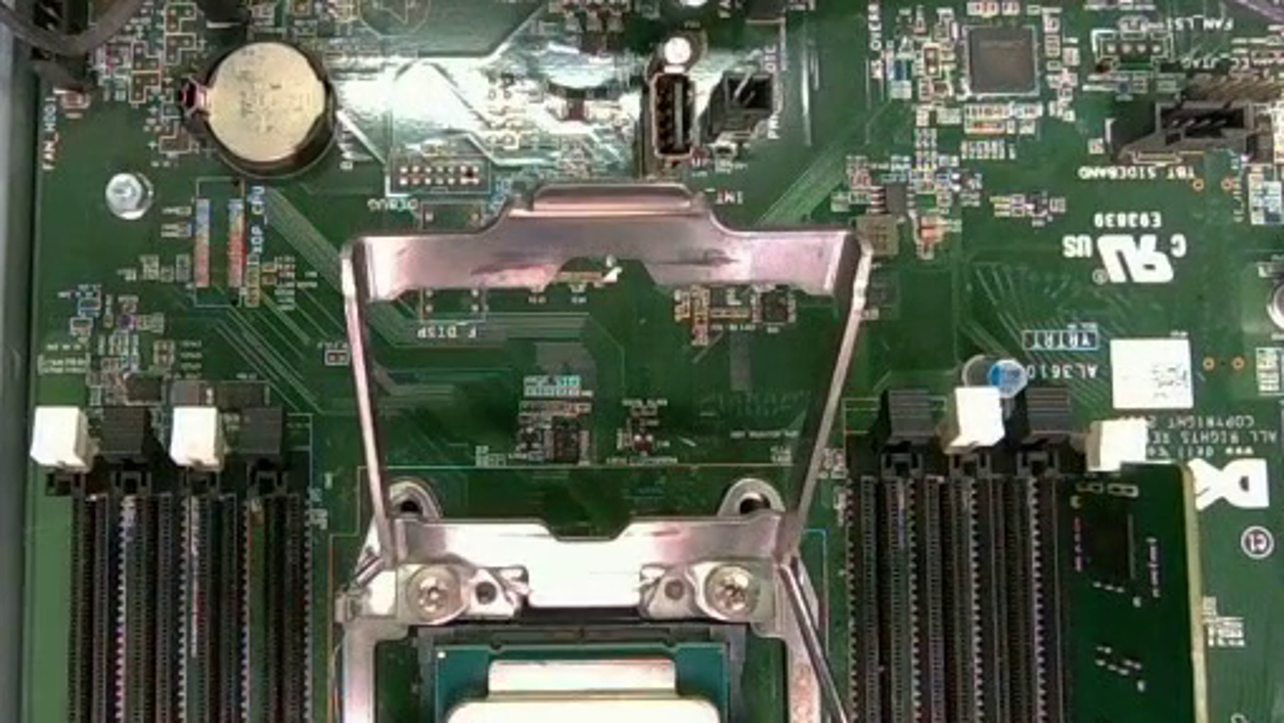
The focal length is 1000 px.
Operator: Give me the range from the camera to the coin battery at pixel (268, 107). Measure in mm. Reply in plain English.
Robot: Seen from the camera, the coin battery at pixel (268, 107) lies at a depth of 161 millimetres.
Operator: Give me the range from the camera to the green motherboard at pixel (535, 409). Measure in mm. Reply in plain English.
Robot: Seen from the camera, the green motherboard at pixel (535, 409) lies at a depth of 163 millimetres.
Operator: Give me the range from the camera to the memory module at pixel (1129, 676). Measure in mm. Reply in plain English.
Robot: Seen from the camera, the memory module at pixel (1129, 676) lies at a depth of 139 millimetres.
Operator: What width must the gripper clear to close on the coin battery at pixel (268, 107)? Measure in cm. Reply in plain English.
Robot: A grasp on the coin battery at pixel (268, 107) requires a jaw opening of about 2.2 centimetres.
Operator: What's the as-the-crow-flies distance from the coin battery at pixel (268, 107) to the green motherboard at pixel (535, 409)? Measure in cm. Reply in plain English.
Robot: As the crow flies, the coin battery at pixel (268, 107) to the green motherboard at pixel (535, 409) is 6.5 centimetres.
